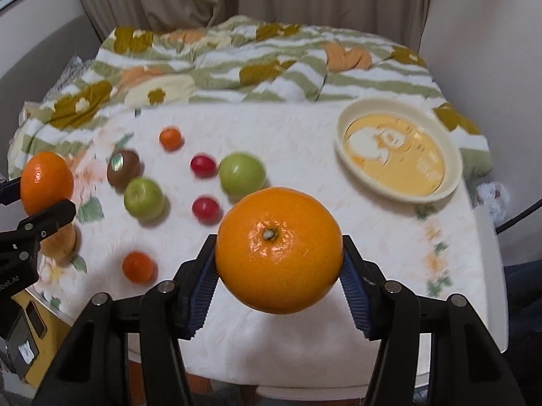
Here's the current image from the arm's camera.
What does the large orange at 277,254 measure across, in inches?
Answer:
2.1
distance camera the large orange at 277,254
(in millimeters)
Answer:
84
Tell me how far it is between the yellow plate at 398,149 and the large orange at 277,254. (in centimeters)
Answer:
30.4
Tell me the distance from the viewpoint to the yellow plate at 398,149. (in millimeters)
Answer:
318
